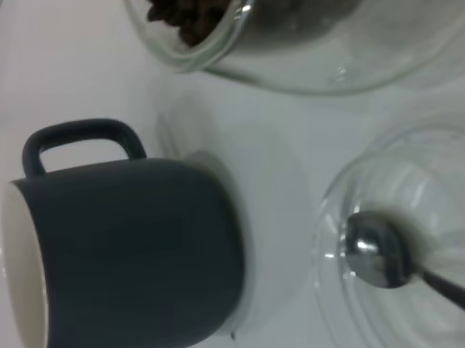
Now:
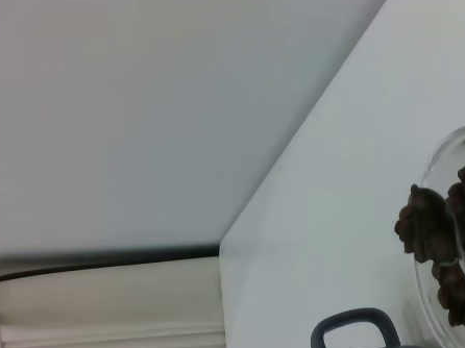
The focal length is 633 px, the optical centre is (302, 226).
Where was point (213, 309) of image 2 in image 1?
out of view
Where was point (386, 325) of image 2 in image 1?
[128, 139]
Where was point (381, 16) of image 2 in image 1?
out of view
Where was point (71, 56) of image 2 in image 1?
out of view
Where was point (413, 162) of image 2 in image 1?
out of view
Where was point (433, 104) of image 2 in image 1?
out of view
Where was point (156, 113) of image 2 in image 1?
out of view
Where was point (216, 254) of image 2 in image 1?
out of view
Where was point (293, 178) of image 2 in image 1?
out of view
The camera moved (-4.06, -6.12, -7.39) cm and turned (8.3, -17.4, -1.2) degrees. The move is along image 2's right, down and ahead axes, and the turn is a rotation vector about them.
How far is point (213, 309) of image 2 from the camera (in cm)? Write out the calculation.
Same point in image 1: out of view, so can't triangulate
Depth: about 103.0 cm
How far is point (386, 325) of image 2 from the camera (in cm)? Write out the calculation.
Same point in image 1: (128, 139)
Lens distortion: small
Without the rotation = (128, 139) rotated by (-8.3, 17.4, 1.2) degrees = (326, 232)
Parallax in y = 232 - 325 = -93 px
Pixels from centre = 232 - 226 = 6 px
Depth = (focal length * move down - pixels from centre * move ahead) / parallax = (633 * (-6.12) - 6 * (-7.39)) / (-93) = (-3873.96 - (-44.34)) / (-93) = -3829.62 / (-93) = 41.2 cm
